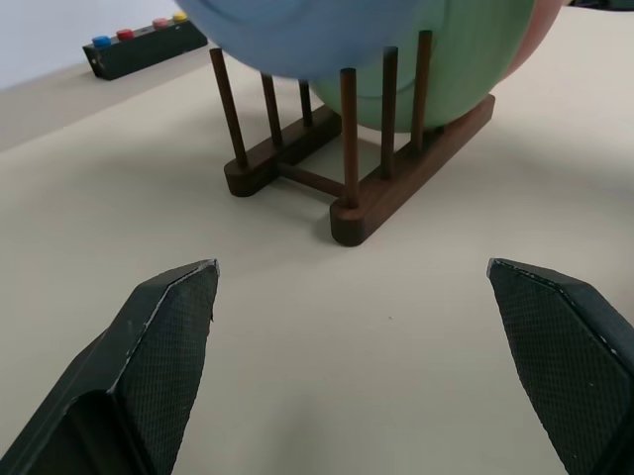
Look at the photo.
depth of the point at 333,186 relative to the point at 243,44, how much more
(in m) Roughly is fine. approx. 0.04m
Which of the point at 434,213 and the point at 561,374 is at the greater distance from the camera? the point at 434,213
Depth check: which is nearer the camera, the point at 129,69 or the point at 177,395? the point at 177,395
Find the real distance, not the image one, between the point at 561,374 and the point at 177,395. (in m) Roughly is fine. approx. 0.07m
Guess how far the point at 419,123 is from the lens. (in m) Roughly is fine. approx. 0.26m
